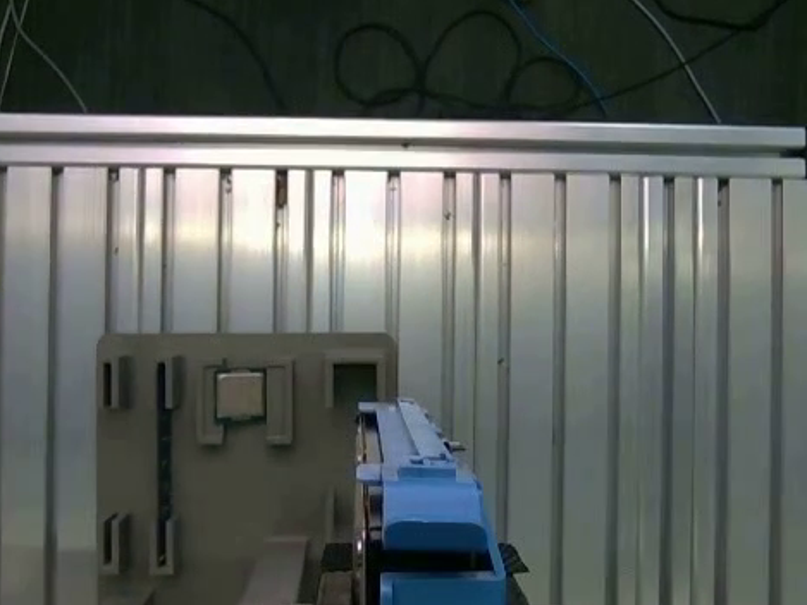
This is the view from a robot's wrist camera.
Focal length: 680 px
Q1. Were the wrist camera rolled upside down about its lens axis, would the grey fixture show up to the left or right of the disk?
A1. right

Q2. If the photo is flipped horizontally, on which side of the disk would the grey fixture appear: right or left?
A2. right

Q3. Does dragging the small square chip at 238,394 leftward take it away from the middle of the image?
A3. yes

